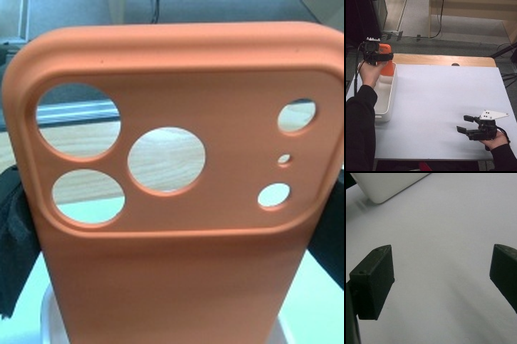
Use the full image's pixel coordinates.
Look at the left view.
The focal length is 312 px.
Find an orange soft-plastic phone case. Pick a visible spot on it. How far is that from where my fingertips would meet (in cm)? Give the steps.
Where the fingertips would meet: pixel (164, 192), depth ≈ 11.4 cm
Orange soft-plastic phone case: pixel (192, 216), depth ≈ 8.0 cm
Forward = object depth - fingertip depth = 8.0 - 11.4 = -3.4 cm
Right of the fingertips ≈ 0.5 cm
Down from the fingertips ≈ 0.4 cm
Distance = √(forward² + right² + down²) = √((-3.4)² + 0.5² + 0.4²) = 3.5 cm
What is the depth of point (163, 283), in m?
0.092
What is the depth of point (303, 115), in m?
0.369
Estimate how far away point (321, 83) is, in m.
0.062
